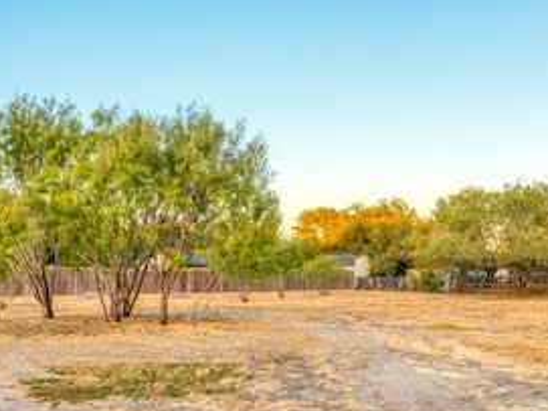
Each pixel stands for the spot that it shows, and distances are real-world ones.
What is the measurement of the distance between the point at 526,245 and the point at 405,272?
20.5 metres

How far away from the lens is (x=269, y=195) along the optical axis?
17.9m

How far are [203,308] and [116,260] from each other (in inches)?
339

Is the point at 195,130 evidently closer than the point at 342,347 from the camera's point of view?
No

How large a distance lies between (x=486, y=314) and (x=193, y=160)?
1298 centimetres

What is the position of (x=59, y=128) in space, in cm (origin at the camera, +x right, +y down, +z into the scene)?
(-641, -226, 1998)

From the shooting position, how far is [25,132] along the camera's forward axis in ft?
64.9

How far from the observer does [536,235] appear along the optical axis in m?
36.8

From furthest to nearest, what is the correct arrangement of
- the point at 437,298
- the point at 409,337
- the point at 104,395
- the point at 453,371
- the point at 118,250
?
the point at 437,298 → the point at 118,250 → the point at 409,337 → the point at 453,371 → the point at 104,395

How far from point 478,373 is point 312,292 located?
1525 inches

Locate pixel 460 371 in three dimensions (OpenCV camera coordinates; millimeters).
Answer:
(2917, 2603, 9403)

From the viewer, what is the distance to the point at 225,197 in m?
17.2

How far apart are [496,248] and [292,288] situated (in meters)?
17.2

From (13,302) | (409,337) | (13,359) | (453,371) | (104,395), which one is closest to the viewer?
(104,395)

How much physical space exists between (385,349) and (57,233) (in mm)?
9832

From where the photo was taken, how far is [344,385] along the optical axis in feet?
27.5

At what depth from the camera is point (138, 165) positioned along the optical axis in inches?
652

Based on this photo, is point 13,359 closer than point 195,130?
Yes

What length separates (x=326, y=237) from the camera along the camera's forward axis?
75.6m

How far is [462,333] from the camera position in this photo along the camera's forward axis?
1571 cm

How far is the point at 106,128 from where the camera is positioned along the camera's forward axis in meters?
19.2

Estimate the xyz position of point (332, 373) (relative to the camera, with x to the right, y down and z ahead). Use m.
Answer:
(0.92, 2.60, 9.45)

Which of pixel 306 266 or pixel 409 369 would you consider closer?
pixel 409 369
